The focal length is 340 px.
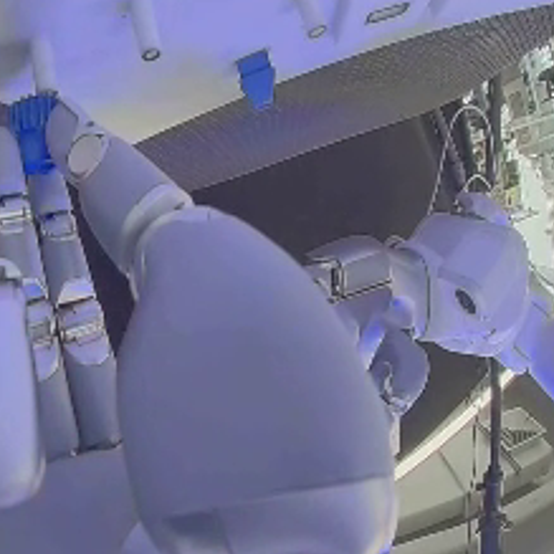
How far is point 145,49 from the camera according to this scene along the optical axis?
0.10 m

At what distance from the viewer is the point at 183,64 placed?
160mm

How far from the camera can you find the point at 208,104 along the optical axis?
0.766ft

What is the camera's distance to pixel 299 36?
0.586 feet

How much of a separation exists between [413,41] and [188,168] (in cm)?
28.7

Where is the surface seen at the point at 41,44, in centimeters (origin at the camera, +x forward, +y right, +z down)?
(8.9, -7.9, -6.9)

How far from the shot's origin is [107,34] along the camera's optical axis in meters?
0.11

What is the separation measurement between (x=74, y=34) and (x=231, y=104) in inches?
6.34

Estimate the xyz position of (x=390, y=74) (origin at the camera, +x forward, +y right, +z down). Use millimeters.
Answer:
(313, 119, -148)

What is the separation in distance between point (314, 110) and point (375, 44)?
13.8 cm

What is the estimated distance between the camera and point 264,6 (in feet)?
0.45

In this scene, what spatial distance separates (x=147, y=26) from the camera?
0.331 ft

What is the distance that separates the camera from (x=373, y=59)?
259 millimetres

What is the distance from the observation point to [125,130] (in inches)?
8.45

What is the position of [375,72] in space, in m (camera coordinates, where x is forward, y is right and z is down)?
(0.293, 0.098, -0.141)

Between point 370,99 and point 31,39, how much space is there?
0.37m
